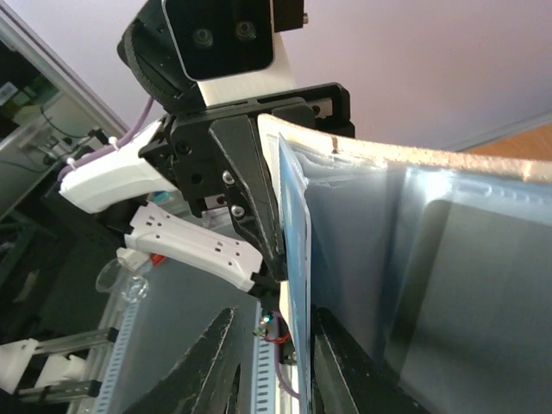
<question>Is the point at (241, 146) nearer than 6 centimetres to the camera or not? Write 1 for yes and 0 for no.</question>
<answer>0</answer>
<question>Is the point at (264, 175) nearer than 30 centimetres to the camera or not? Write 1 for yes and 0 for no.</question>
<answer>1</answer>
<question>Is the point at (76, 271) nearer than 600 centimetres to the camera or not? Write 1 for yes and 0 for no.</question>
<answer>1</answer>
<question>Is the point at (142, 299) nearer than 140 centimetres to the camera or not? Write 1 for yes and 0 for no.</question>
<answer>1</answer>
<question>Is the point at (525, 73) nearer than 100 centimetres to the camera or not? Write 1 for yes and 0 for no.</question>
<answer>1</answer>
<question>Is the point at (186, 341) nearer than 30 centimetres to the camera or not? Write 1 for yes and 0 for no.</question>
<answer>0</answer>
